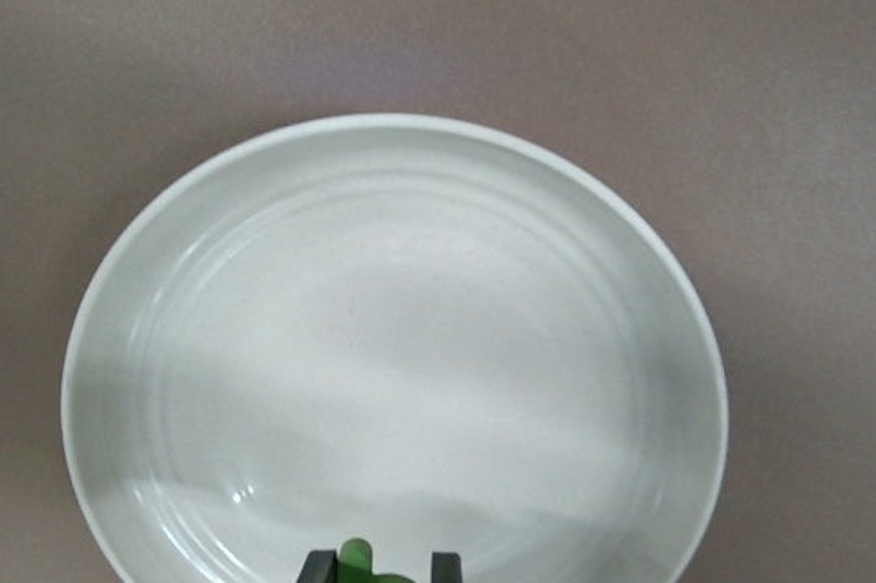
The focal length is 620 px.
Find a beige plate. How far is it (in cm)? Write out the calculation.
Location: (392, 347)
Edge pixels: (63, 379), (725, 385)
Size in the image = √((725 - 63)² + (385 - 379)²) = 662 px
Actual size ≈ 19.0 cm
Depth = focal length · actual size / size in the image = 620 · 19.0 / 662 = 17.8 cm
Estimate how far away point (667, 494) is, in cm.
19.8
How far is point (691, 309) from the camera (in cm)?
16.8
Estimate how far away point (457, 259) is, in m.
0.186
